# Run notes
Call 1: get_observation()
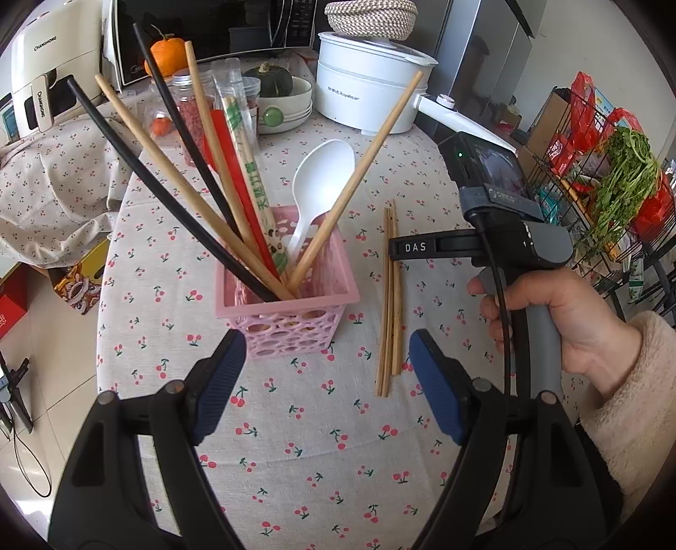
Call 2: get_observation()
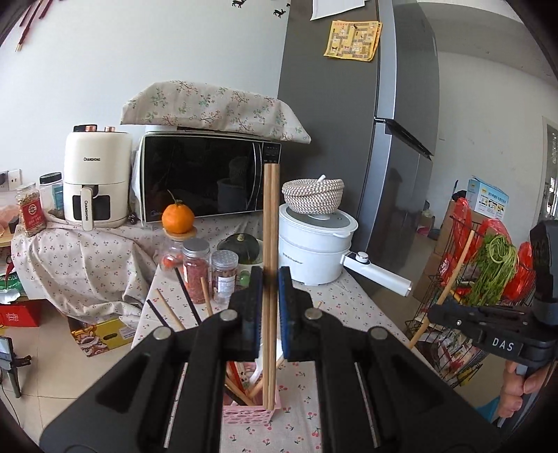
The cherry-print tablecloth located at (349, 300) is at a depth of 0.525 m.
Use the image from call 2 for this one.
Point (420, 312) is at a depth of 0.520 m.
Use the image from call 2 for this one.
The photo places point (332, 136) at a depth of 0.736 m.
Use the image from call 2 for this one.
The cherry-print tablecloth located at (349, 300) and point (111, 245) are 0.678 m apart.
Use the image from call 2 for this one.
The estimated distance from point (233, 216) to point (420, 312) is 0.726 m.
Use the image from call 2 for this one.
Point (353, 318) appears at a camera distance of 0.458 m.
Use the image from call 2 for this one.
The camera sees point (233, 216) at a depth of 0.747 m.
